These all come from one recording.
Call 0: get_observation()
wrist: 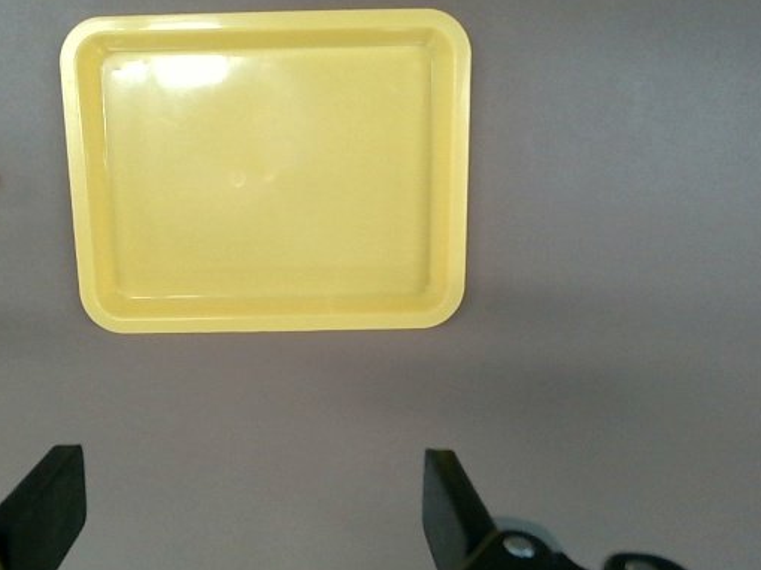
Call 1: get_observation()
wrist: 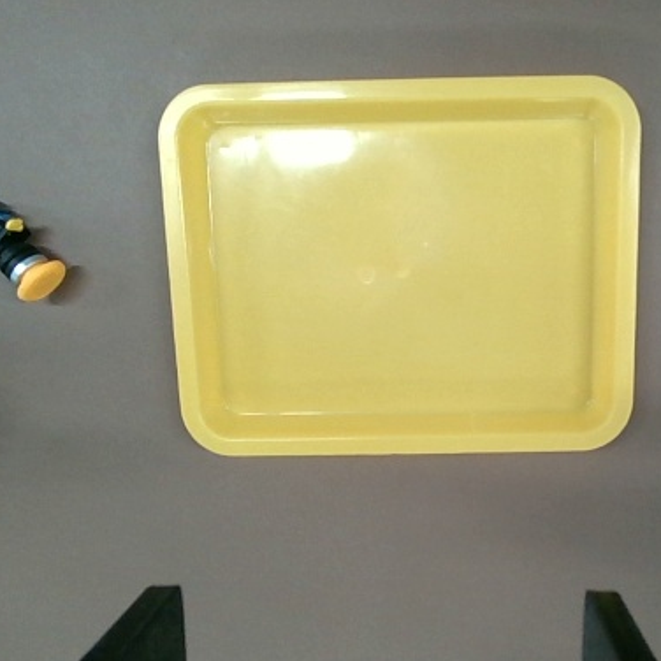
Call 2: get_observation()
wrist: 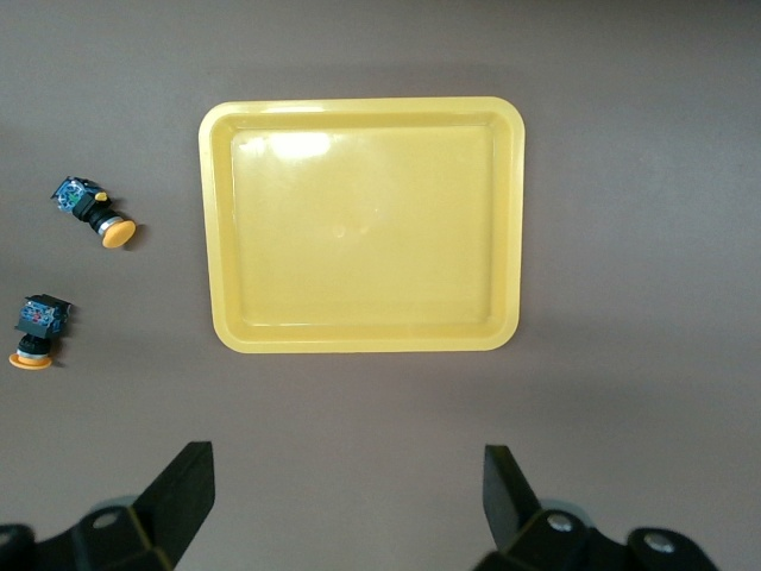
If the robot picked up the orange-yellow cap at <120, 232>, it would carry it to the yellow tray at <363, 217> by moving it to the right in the frame.
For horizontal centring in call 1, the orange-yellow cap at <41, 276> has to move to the right.
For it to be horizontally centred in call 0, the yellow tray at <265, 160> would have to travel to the right.
